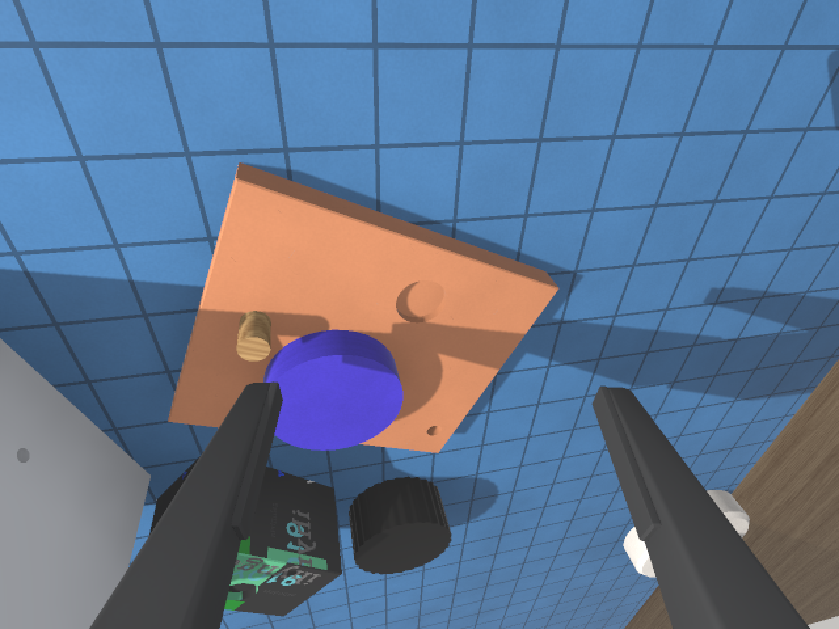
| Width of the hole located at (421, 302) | 1.8 centimeters |
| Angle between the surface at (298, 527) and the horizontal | 90 deg |
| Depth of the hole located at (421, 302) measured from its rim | 0.3 centimeters |
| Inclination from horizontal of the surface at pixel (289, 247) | 0 deg |
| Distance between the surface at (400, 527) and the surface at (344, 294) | 13.0 centimeters |
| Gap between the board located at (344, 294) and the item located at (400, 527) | 3.4 centimeters |
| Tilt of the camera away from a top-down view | 40 deg |
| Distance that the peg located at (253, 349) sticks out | 1.3 centimeters |
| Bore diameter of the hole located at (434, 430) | 0.7 centimeters |
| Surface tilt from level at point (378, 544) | 0 deg |
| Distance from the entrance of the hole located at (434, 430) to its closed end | 0.4 centimeters |
